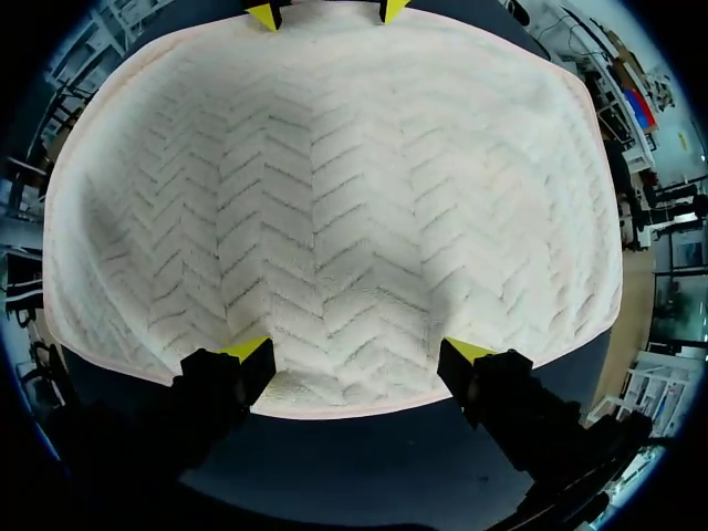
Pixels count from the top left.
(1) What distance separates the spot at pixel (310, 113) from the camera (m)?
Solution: 0.117 m
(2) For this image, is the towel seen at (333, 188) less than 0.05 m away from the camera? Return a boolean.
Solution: false
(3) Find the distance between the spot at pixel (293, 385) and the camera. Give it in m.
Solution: 0.105 m
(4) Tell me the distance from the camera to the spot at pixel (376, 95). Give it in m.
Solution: 0.120 m
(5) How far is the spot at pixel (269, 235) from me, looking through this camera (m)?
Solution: 0.110 m
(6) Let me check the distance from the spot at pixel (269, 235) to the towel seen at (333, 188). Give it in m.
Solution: 0.040 m
